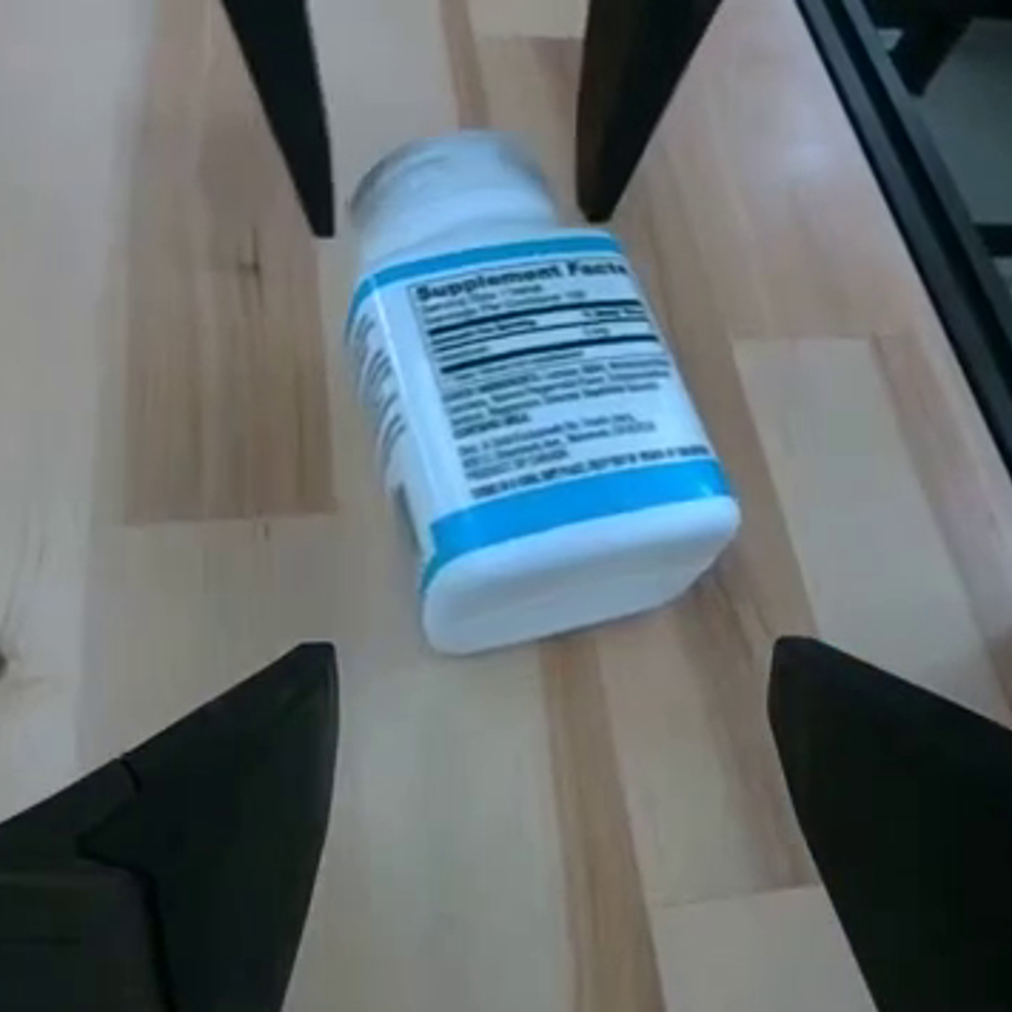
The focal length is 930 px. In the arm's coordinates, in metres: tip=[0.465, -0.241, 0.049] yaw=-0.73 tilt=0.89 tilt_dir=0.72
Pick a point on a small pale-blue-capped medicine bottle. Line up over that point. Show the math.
Small pale-blue-capped medicine bottle: at (548, 457)
Going straight down, the gripper lands at: (492, 786)
Error right in the image ~ 0.003 m
Error up in the image ~ 0.037 m
Image right, in the arm's axes = (cos(yaw), sin(yaw)) = (cos(-0.73), sin(-0.73)) = (0.745, -0.667)
Image up, in the arm's axes = (-sin(yaw), cos(yaw)) = (0.667, 0.745)
Move = error right * image right + error up * image up = 0.003 * (0.745, -0.667) + 0.037 * (0.667, 0.745) = (0.027, 0.026) m
New position = tip + move = (0.465, -0.241) + (0.027, 0.026) = (0.492, -0.215) m
Length of the move = sqrt(0.027**2 + 0.026**2) = 0.037 m
Lined up already (within 0.02 m)? 0.037 >= 0.02, so no
